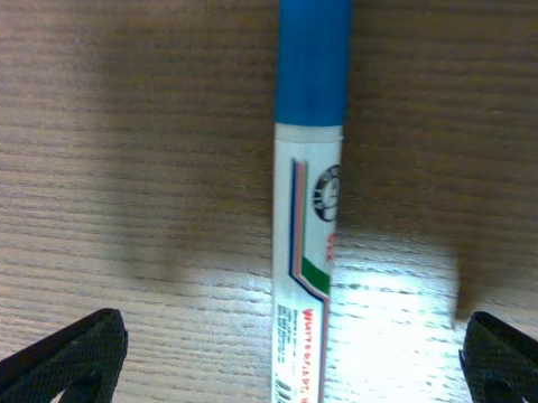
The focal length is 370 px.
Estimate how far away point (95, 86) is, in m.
0.094
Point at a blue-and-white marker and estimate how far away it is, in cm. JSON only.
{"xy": [314, 34], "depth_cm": 7.0}
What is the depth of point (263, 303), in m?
0.107
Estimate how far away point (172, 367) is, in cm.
12.0
